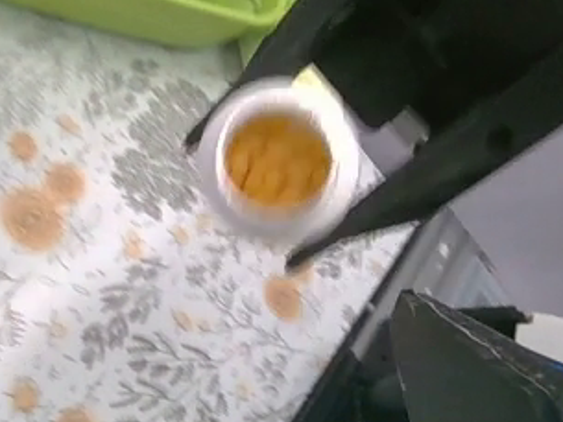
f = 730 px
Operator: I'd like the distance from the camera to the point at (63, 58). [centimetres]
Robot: 54.2
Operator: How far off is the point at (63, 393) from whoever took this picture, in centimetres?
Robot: 42.9
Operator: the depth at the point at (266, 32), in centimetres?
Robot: 63.8
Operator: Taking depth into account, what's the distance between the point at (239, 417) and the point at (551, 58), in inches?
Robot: 14.1
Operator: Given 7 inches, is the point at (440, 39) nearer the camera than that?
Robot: No
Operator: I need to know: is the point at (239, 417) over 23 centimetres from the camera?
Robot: Yes
